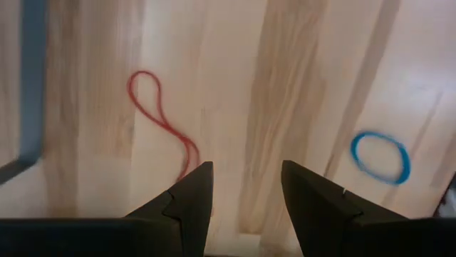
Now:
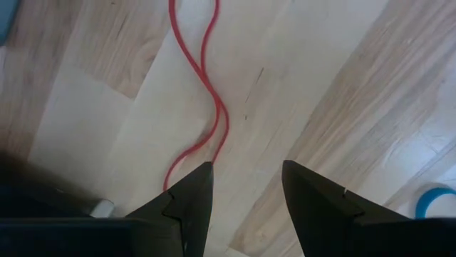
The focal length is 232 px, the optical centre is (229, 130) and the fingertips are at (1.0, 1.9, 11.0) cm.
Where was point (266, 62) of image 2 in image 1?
[203, 104]
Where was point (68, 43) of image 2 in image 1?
[78, 140]
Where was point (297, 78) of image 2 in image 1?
[227, 106]
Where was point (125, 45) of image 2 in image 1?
[113, 128]
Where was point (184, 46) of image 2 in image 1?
[148, 114]
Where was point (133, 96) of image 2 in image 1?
[130, 156]
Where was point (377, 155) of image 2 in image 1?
[306, 127]
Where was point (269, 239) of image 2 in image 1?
[262, 216]
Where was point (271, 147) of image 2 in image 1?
[232, 154]
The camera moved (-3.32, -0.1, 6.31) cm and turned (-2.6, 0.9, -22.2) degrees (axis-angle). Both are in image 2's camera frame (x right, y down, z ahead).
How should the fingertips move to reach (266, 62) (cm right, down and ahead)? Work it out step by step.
Same point in image 1: (203, 104)
Lens distortion: small
Without the rotation = (203, 104) rotated by (2.6, -0.9, 22.2) degrees = (213, 85)
Shift in x = 213 − 266 = -53 px
Pixels from centre = 213 − 229 = -16 px
Depth = (focal length × move right − pixels from centre × move ahead) / shift = (232 × (-3.32) − (-16) × 6.31) / (-53) = (-770.24 − (-100.96)) / (-53) = -669.28 / (-53) = 12.6 cm
Right of the camera = (x − centre x) × depth / focal length = (266 − 229) × 12.6 / 232 = 2.0 cm
Down from the camera = (y − centre y) × depth / focal length = (62 − 130) × 12.6 / 232 = -3.7 cm
Offset = (right, down, depth) − fingertips = (2.0, -3.7, 12.6) − (1.0, 1.9, 11.0) = (1.0, -5.6, 1.6) cm
Between the fingers? no
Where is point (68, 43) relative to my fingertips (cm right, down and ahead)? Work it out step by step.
Same point in image 1: (78, 140)
Lens distortion: small
Without the rotation = (78, 140) rotated by (2.6, -0.9, 22.2) degrees = (82, 70)
Shift in y = 70 − 43 = 27 px
Pixels from centre = 70 − 130 = -60 px
Depth = (focal length × move down − pixels from centre × move ahead) / shift = (232 × (-0.1) − (-60) × 6.31) / 27 = (-23.2 − (-378.6)) / 27 = 355.4 / 27 = 13.2 cm
Right of the camera ≈ -9.3 cm
Down from the camera ≈ -5.1 cm
Offset = (right, down, depth) − fingertips = (-9.3, -5.1, 13.2) − (1.0, 1.9, 11.0) = (-10.3, -7.0, 2.2) cm
Between the fingers? no
